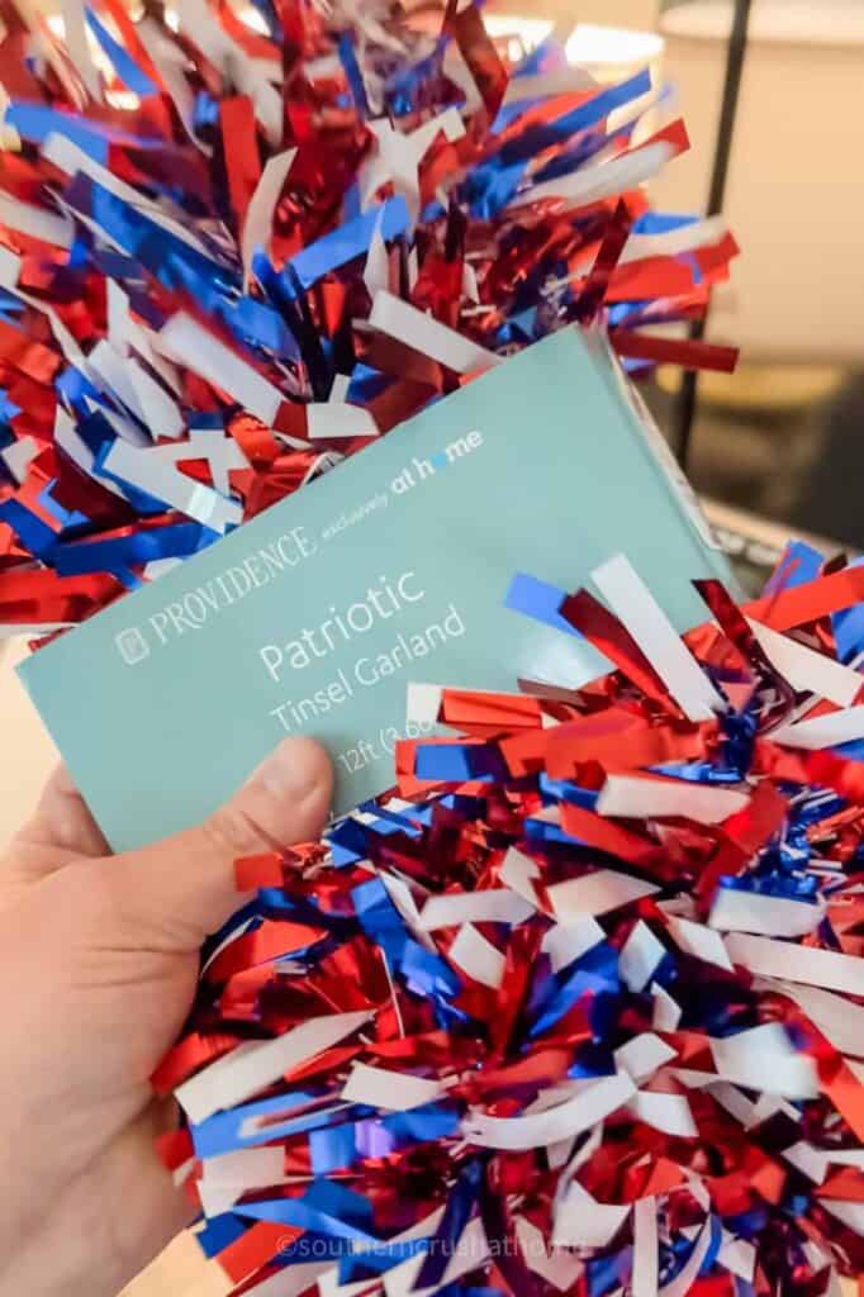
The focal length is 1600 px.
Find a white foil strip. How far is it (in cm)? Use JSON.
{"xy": [260, 1064], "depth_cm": 36.8}
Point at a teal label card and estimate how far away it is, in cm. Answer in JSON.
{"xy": [369, 594], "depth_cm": 36.6}
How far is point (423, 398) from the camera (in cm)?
35.9
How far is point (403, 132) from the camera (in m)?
0.354
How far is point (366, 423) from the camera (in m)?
0.358
